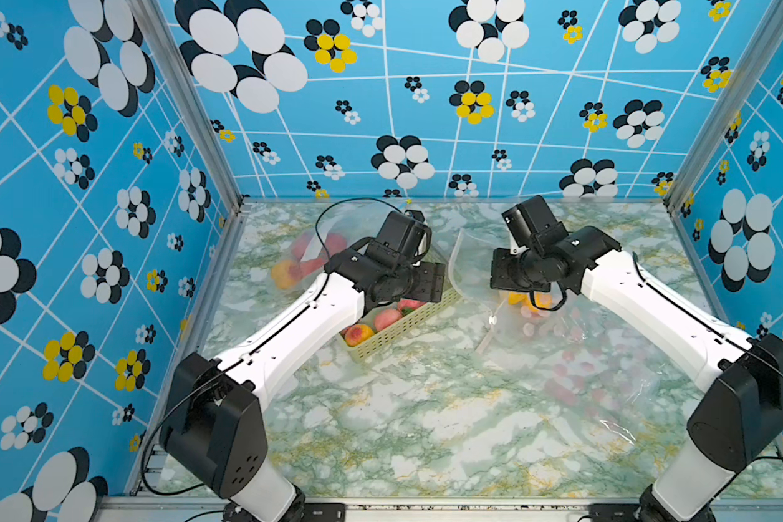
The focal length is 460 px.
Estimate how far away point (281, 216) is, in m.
1.195
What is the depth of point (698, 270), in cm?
113.8
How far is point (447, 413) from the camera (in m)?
0.880
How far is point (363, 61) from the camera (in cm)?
97.2
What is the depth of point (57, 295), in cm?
68.6
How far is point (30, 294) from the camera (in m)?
0.639
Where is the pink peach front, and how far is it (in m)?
(384, 318), 0.941 m
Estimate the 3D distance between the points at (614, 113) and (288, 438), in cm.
98.5
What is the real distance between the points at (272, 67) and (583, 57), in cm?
65.8
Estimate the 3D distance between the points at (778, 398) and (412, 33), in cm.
83.6
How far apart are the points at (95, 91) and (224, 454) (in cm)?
66.9
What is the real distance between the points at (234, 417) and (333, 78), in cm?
76.6
